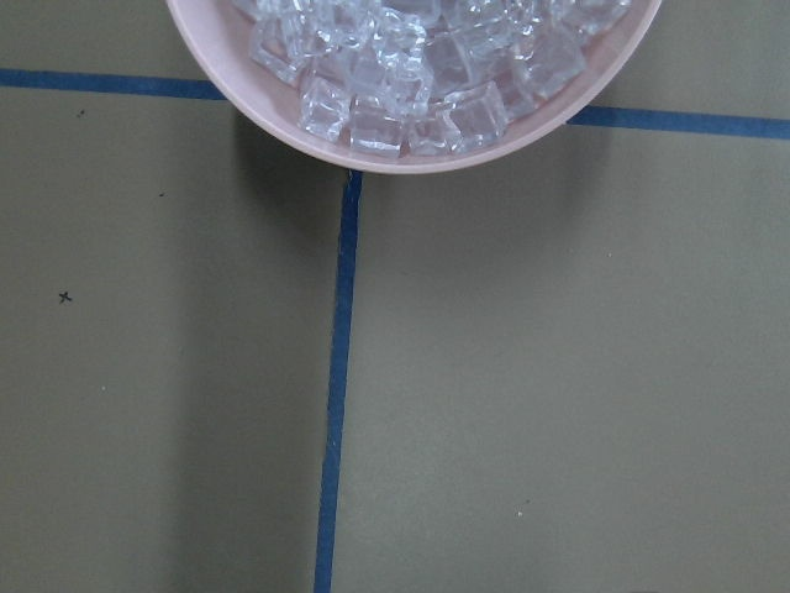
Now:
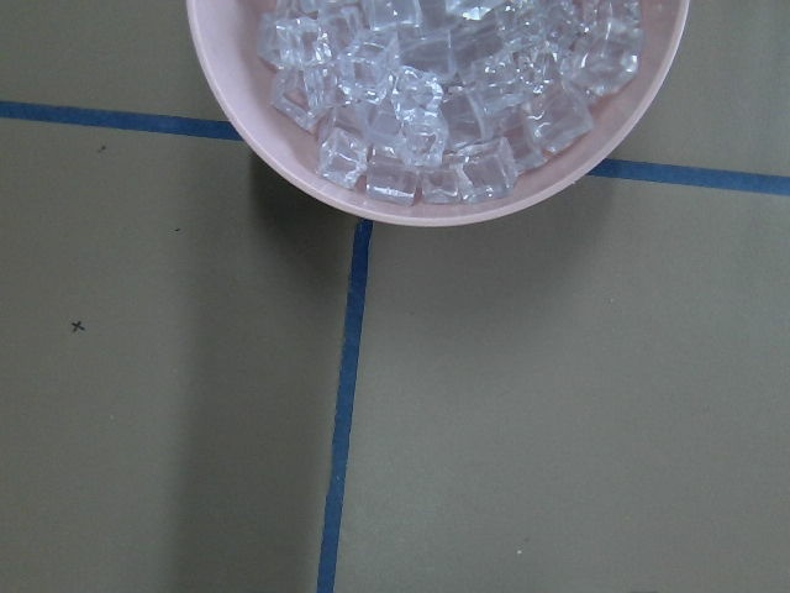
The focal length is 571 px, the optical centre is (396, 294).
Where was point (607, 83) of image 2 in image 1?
[600, 20]
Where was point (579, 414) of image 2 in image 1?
[578, 373]
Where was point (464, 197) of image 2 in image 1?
[452, 147]
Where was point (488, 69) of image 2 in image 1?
[473, 9]
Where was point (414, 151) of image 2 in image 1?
[398, 99]
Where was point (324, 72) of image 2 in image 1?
[302, 18]
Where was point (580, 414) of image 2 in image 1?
[580, 372]
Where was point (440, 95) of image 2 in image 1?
[423, 37]
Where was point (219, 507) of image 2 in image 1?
[215, 476]
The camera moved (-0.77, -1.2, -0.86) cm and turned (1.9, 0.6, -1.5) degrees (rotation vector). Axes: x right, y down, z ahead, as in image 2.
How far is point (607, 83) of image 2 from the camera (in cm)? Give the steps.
Same point in image 1: (600, 20)
Lens distortion: small
Without the rotation = (600, 20) rotated by (-1.9, -0.6, 1.5) degrees = (597, 49)
Parallax in y = 49 - 83 = -34 px
Pixels from centre = 49 - 294 = -245 px
Depth = (focal length · move down - pixels from centre · move ahead) / parallax = (571 · (-1.2) - (-245) · (-0.86)) / (-34) = (-685.2 - 210.7) / (-34) = -895.9 / (-34) = 26.3 cm
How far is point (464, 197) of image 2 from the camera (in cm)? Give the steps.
Same point in image 1: (452, 147)
Lens distortion: small
Without the rotation = (452, 147) rotated by (-1.9, -0.6, 1.5) degrees = (449, 169)
Parallax in y = 169 - 197 = -28 px
Pixels from centre = 169 - 294 = -125 px
Depth = (focal length · move down - pixels from centre · move ahead) / parallax = (571 · (-1.2) - (-125) · (-0.86)) / (-28) = (-685.2 - 107.5) / (-28) = -792.7 / (-28) = 28.3 cm
